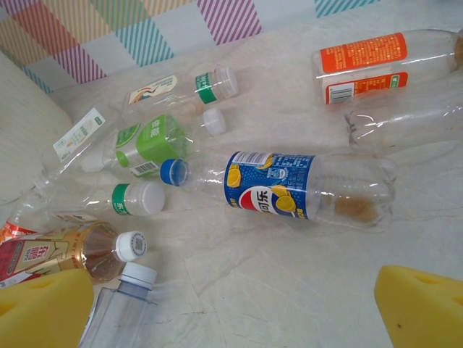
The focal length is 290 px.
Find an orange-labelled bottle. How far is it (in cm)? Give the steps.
Location: (362, 65)
Edge pixels: (384, 36), (395, 87)
Size in the image = √((395 − 384)² + (87 − 36)²) = 52 px
Actual size ≈ 5.0 cm
Distance = focal length × actual size / size in the image = 290 × 5.0 / 52 = 27.9 cm
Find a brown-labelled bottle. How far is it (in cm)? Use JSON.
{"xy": [58, 254], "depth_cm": 28.8}
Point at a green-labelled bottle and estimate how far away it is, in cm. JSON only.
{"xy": [148, 141], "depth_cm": 34.4}
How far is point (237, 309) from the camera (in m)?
0.254
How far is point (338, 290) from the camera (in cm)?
23.1
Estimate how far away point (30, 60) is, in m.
0.608
